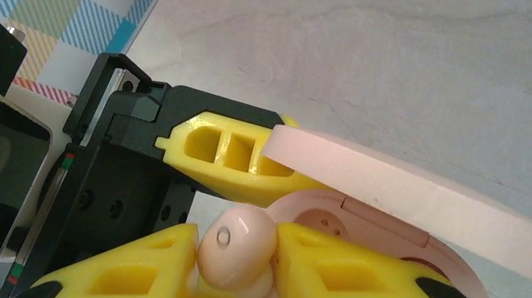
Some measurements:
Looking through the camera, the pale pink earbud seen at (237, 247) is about 8 centimeters away.
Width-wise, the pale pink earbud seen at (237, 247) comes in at 2 centimeters.
